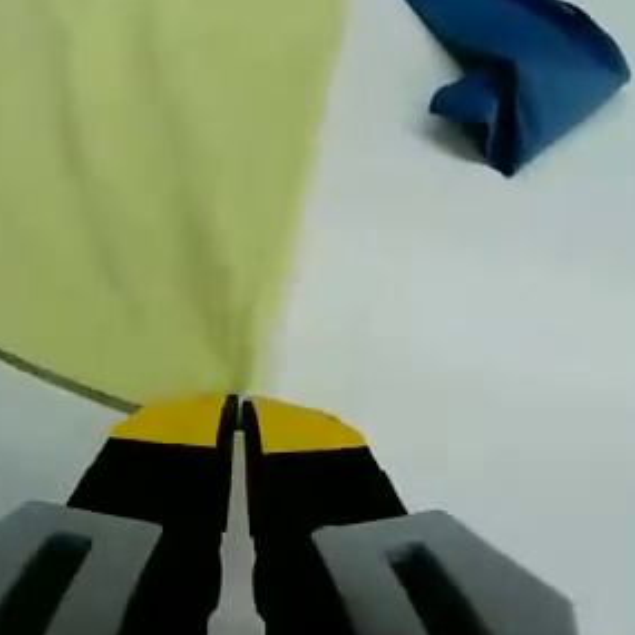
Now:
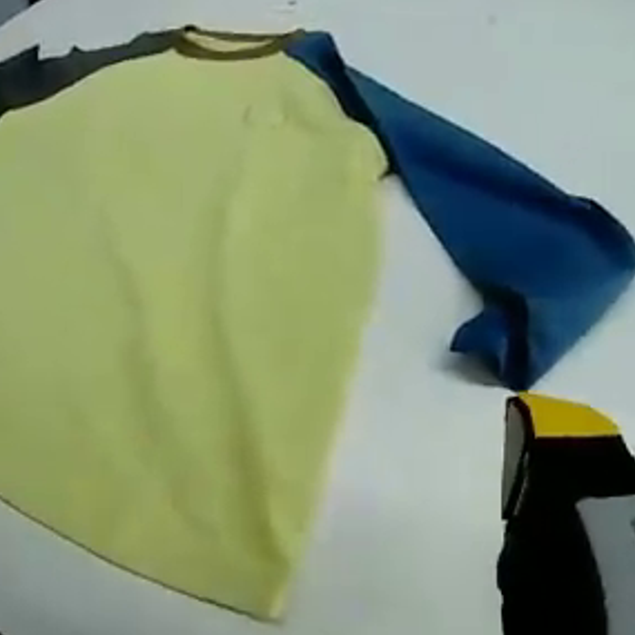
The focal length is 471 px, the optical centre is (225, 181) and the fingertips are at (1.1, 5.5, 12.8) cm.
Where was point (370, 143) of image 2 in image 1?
out of view
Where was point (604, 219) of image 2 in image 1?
[592, 29]
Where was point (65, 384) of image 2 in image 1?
out of view
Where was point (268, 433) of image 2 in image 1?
[222, 188]
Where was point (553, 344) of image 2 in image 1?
[542, 128]
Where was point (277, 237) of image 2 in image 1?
out of view
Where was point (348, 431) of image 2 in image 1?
[315, 196]
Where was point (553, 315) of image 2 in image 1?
[542, 98]
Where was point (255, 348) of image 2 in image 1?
[202, 102]
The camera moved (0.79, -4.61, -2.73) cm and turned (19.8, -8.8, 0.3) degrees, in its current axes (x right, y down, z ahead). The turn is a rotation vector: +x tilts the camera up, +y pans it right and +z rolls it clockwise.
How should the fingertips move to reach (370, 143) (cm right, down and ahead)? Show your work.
In image 1: out of view, so can't triangulate
Depth ≈ 28.9 cm
Right of the camera ≈ 9.3 cm
Down from the camera ≈ -2.4 cm
From the fingertips = (right, down, depth) - fingertips = (9.3, -2.4, 28.9) - (1.1, 5.5, 12.8) = (8.2, -7.9, 16.1) cm
Between the fingers? no
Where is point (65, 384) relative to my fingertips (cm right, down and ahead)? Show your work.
In image 1: out of view, so can't triangulate
Depth ≈ 20.6 cm
Right of the camera ≈ -7.8 cm
Down from the camera ≈ 9.9 cm
From the fingertips = (right, down, depth) - fingertips = (-7.8, 9.9, 20.6) - (1.1, 5.5, 12.8) = (-8.9, 4.4, 7.8) cm
Between the fingers? no
